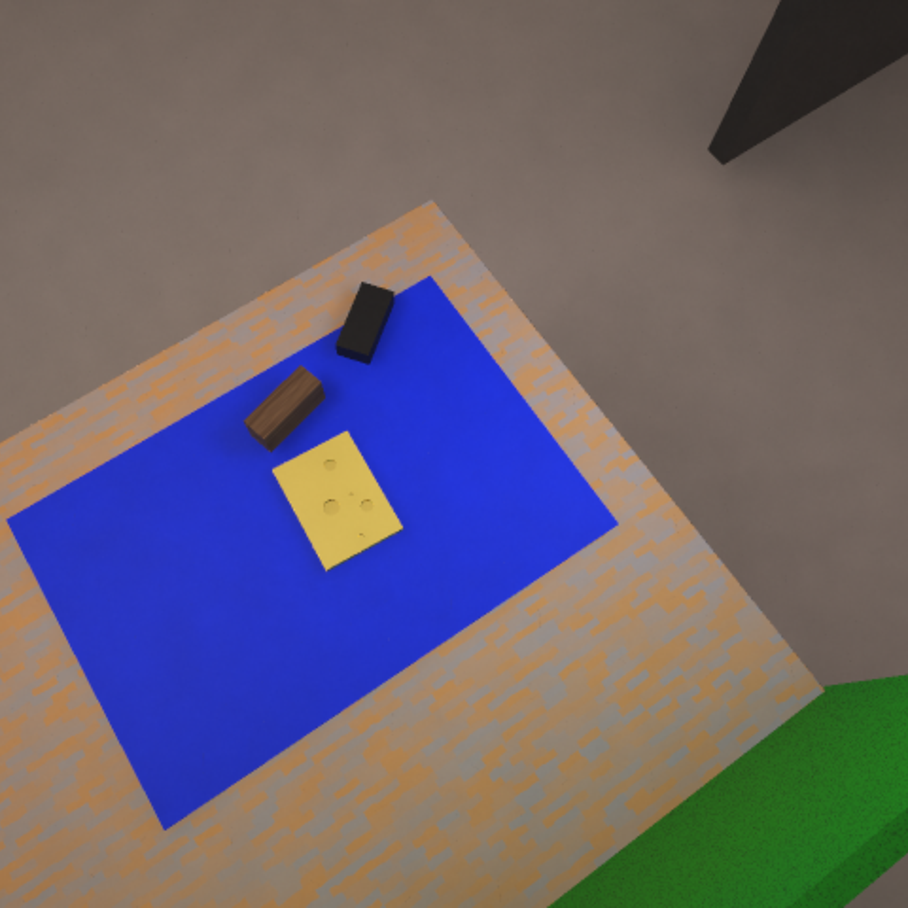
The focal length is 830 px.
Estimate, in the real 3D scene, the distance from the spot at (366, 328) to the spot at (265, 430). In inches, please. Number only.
7.6

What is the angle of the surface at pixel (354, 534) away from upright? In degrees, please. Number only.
89

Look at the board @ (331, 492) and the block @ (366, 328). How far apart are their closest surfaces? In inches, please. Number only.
3.9

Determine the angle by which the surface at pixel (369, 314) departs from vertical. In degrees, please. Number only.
90

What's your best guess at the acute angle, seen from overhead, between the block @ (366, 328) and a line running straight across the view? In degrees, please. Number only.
72

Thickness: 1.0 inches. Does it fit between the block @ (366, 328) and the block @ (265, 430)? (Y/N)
Y

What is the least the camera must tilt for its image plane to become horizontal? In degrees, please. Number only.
19

